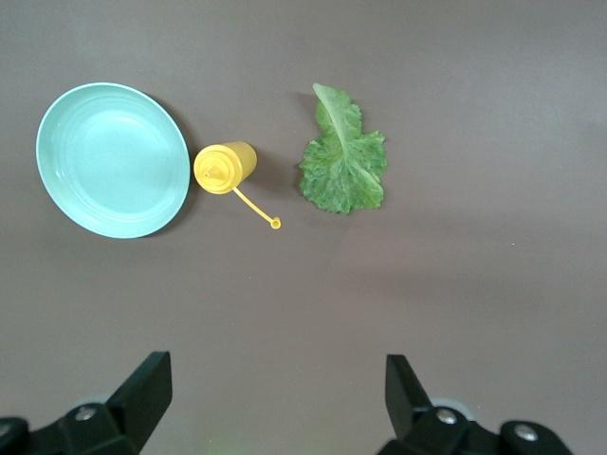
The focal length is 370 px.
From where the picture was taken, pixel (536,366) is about 0.575 metres away.
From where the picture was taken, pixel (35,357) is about 0.582 metres away.
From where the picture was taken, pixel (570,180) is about 0.494 metres away.
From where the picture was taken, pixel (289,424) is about 0.613 metres away.
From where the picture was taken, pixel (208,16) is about 0.445 metres away.
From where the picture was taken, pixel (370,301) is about 0.549 metres away.
